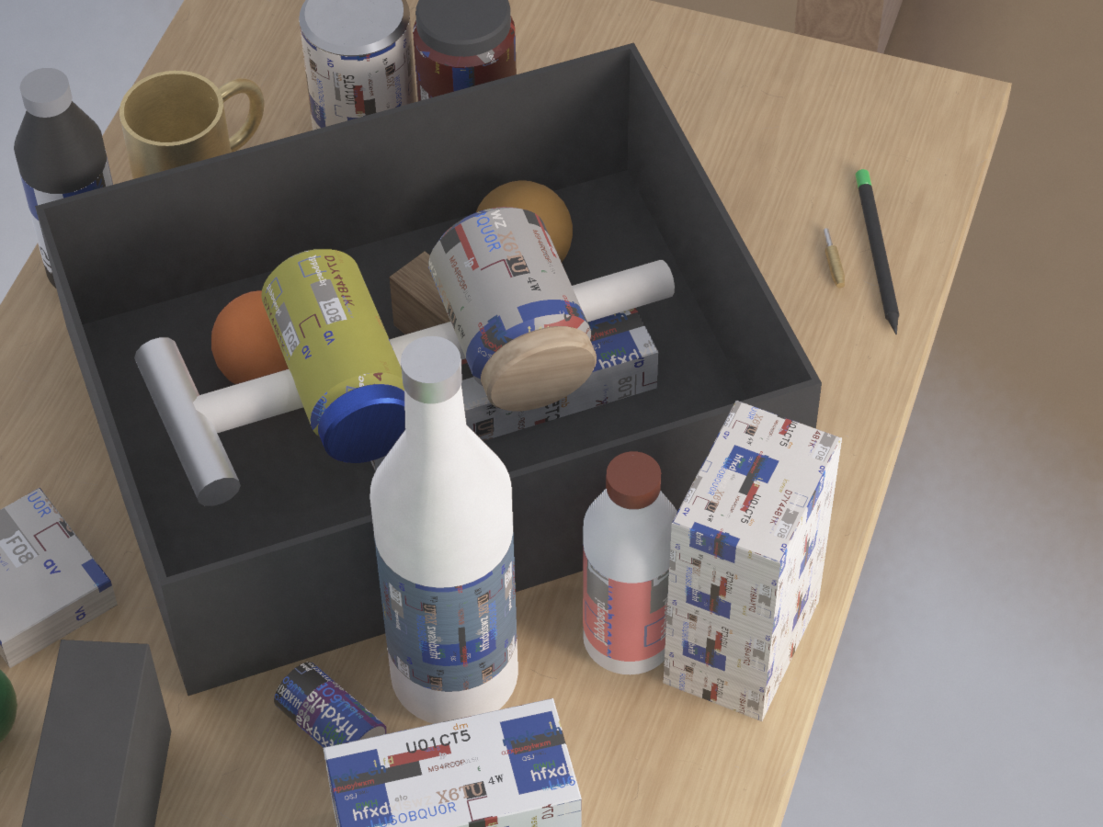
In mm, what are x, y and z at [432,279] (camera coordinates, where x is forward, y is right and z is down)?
(1612, -76, -86)

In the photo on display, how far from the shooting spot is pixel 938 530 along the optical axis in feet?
8.768

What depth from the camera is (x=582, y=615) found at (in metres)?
1.520

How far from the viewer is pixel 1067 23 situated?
3.126 metres

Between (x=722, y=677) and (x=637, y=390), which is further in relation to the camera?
(x=637, y=390)

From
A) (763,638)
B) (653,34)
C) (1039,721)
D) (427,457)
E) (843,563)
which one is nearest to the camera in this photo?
(427,457)

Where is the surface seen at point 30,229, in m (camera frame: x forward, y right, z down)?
(2.937, -0.608, -0.215)

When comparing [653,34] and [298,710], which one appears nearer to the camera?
[298,710]

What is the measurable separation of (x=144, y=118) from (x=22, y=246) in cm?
127.3

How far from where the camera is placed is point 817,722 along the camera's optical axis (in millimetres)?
2534

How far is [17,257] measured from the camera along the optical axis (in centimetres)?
291.1

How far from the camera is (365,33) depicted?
5.459ft

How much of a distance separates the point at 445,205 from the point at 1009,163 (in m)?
1.441

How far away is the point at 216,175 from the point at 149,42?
1.584 m

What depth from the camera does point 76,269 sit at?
1.613 m

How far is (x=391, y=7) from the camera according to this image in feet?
5.506

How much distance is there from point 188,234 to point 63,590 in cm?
26.0

